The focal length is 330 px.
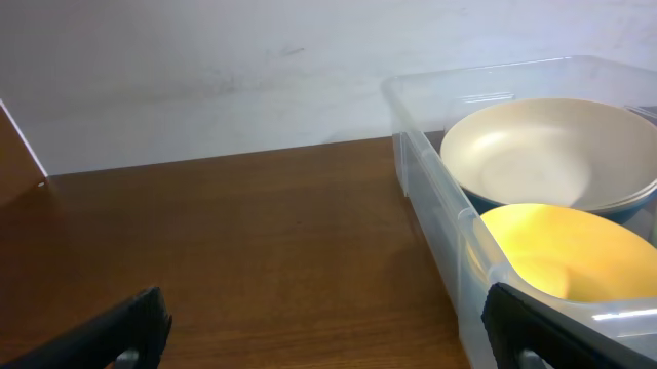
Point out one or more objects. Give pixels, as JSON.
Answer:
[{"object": "container", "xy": [421, 164]}]

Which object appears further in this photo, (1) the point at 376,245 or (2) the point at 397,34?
(2) the point at 397,34

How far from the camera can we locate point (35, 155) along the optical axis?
2.101ft

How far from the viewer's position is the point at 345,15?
53.2 cm

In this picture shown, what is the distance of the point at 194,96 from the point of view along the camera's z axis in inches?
23.20

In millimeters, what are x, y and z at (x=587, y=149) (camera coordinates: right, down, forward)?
(298, -42, 381)

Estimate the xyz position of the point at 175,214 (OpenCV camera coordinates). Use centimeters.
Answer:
(-22.1, 4.2, 47.5)

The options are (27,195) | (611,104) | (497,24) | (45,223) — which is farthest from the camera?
(27,195)

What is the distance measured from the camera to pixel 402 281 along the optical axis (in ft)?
1.052

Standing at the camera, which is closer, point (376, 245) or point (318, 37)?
point (376, 245)

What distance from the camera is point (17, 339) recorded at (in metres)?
0.314

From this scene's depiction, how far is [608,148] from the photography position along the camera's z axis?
1.190 feet

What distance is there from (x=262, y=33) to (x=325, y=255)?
386 mm

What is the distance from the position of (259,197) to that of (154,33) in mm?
327

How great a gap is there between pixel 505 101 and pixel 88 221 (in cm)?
61.4

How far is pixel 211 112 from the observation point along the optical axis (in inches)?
23.77

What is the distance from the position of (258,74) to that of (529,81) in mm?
414

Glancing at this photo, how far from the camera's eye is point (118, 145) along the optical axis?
2.073ft
